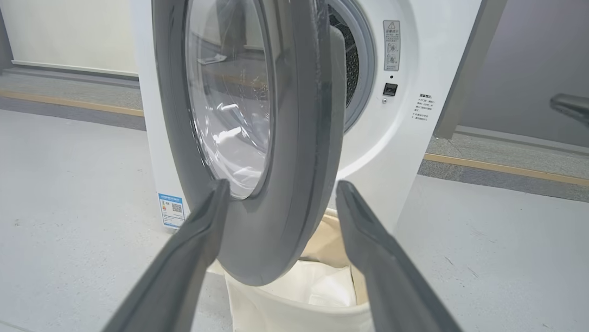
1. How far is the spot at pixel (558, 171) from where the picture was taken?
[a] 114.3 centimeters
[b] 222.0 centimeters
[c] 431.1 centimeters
a
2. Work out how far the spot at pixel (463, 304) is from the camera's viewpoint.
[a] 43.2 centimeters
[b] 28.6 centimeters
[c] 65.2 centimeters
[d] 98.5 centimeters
c
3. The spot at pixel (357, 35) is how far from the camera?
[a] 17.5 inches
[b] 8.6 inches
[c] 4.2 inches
a
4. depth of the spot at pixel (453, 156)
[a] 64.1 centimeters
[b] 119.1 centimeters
b
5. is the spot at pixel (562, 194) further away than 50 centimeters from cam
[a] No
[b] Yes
b
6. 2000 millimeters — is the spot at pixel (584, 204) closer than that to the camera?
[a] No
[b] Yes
b
